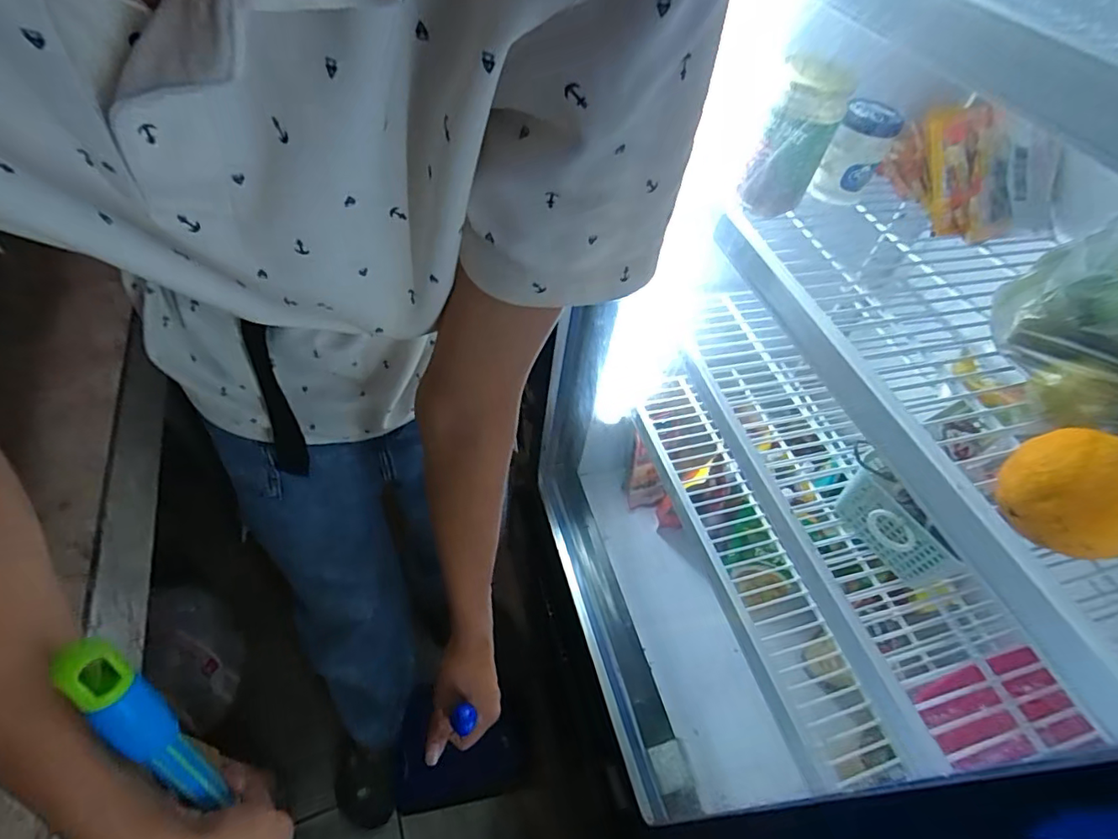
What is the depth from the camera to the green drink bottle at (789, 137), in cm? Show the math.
Edge pixels: (826, 61), (764, 218)
Real size across the view: about 15.5 cm
Size in pixels = sqrt((826 - 764)^2 + (218 - 61)^2) = 169 px
Focal length: about 540 px
Depth = focal length * real size / size in pixels = 540 * 15.5 / 169 = 49.5 cm
